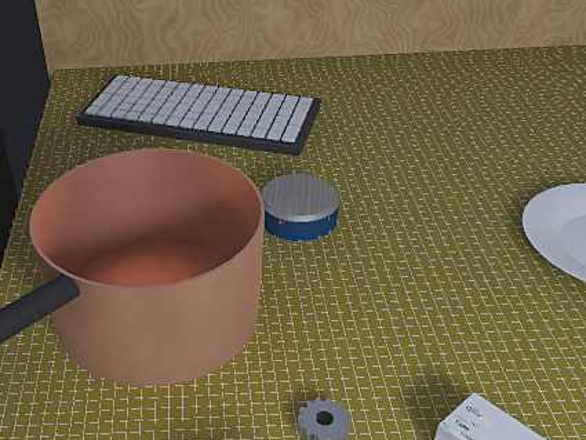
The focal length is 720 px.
Input: At what distance from the camera does the pot at (126, 244) appear?
A. 0.29 m
B. 0.74 m
C. 0.46 m
Output: B
Input: Guess how far the can at (299, 207) is from the lens.
A. 1.12 m
B. 0.76 m
Output: B
Input: Which one is farther, camera-wise: the gear at (321, 432) or the surface at (171, 250)?
A. the surface at (171, 250)
B. the gear at (321, 432)
Output: A
Input: How much distance lies between the gear at (321, 432) and the can at (299, 207), point to point?
A. 0.16 m
B. 0.27 m
Output: B
Input: What distance separates the surface at (138, 341) from the pot at (126, 244)?
A. 1.24 m
B. 0.36 m
C. 0.67 m
D. 0.19 m
Output: D
